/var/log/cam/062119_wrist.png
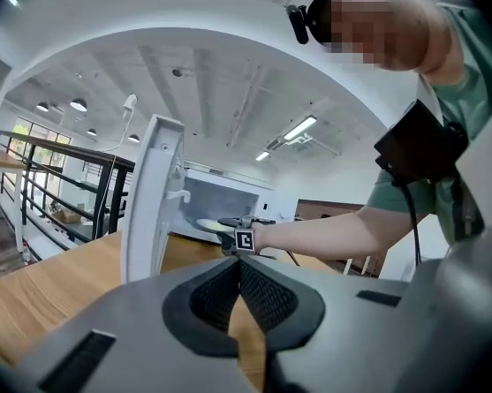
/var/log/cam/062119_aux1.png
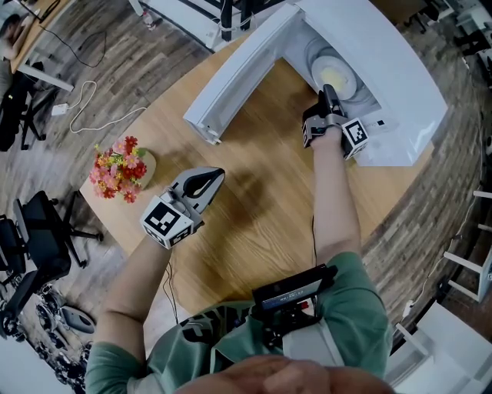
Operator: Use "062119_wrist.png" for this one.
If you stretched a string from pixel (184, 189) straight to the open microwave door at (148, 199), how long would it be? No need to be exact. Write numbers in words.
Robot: Thirty-eight centimetres
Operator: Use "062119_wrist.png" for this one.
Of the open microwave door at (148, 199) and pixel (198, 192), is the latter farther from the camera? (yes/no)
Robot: Yes
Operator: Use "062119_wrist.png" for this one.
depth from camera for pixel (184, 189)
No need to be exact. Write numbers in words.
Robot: Forty-six centimetres
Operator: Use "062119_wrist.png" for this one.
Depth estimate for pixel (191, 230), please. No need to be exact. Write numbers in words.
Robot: Forty-five centimetres
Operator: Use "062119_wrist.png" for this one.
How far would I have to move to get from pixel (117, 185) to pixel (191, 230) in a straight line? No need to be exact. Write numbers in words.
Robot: Seventy-two centimetres
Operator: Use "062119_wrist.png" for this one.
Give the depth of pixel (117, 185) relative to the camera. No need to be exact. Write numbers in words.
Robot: Sixty-seven centimetres
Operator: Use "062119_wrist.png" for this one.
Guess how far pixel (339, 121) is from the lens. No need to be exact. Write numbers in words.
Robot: Two hundred sixty-one centimetres
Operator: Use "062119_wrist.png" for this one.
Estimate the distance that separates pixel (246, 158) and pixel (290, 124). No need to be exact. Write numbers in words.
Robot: Two hundred fifty-two centimetres
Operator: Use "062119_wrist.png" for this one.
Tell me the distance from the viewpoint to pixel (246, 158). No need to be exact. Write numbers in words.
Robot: Five hundred sixty-five centimetres
